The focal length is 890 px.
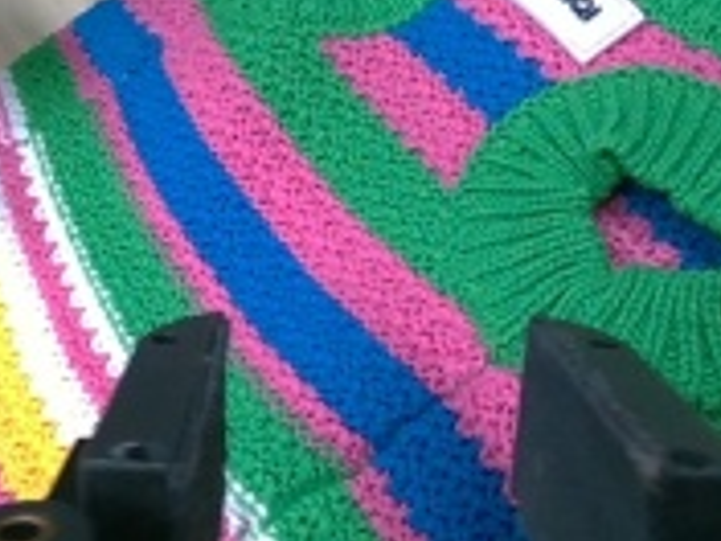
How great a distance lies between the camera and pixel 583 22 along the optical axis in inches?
6.72

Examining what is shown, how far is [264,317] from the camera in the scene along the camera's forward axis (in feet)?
0.519

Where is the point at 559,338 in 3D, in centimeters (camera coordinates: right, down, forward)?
(2.1, 0.7, 9.5)

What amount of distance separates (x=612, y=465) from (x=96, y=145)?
0.141 m

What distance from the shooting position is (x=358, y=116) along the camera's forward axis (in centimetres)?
17.6

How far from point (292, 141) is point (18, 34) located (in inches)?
3.71

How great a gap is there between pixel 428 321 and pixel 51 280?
0.255ft

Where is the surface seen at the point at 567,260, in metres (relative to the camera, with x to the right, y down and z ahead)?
(0.033, -0.001, 0.149)

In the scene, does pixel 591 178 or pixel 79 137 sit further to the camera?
pixel 79 137

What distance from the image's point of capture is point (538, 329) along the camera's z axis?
98 mm

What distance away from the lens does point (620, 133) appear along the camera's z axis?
0.155m

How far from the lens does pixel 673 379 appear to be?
13.3 centimetres

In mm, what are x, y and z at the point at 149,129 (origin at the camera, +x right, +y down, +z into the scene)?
(-44, -29, 184)

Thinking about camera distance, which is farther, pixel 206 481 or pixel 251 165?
pixel 251 165

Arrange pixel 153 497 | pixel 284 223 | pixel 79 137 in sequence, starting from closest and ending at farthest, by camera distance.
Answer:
pixel 153 497 < pixel 284 223 < pixel 79 137

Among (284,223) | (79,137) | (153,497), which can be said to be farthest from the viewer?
(79,137)

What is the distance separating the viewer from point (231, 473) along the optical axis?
0.144 m

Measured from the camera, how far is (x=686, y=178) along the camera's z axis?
5.92 inches

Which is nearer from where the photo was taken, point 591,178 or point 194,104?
point 591,178

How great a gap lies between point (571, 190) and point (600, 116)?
15 millimetres

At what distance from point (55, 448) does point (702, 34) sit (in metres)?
0.138

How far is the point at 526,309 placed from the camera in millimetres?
146
